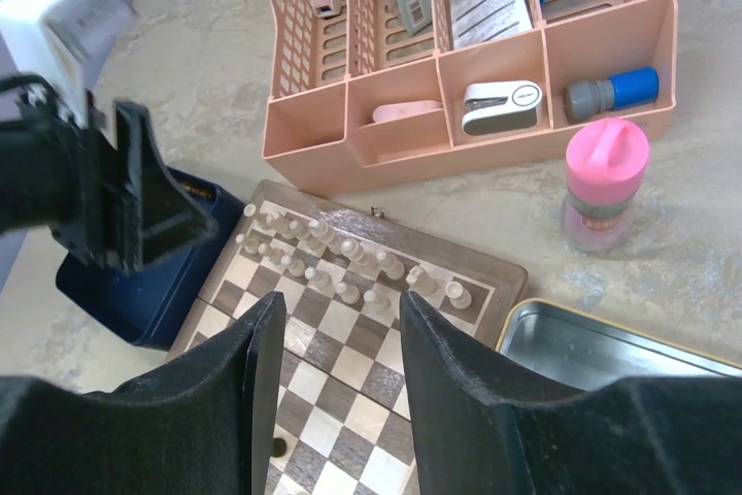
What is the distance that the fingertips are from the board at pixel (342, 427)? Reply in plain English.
The board at pixel (342, 427) sits 24.4 cm from the gripper's fingertips.
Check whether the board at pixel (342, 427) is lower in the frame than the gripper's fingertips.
Yes.
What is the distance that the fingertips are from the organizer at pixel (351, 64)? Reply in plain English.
The organizer at pixel (351, 64) sits 32.4 cm from the gripper's fingertips.
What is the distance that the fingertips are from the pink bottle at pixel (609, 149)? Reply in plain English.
The pink bottle at pixel (609, 149) sits 18.6 cm from the gripper's fingertips.
